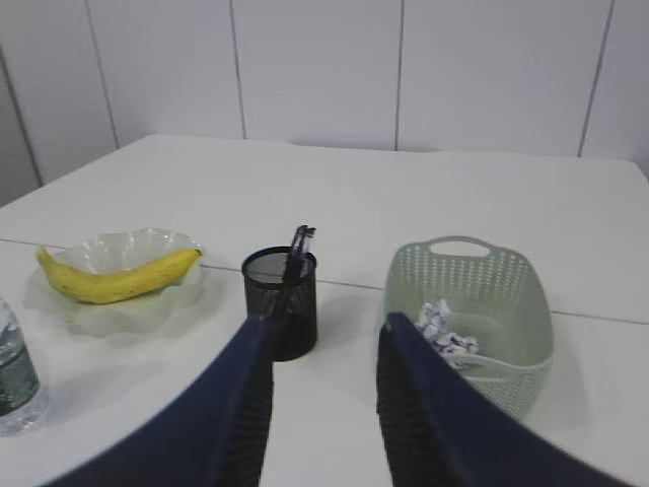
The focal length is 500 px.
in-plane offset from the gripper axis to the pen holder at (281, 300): left: 0.036 meters and down: 0.213 meters
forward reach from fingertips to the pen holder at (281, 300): 0.339 meters
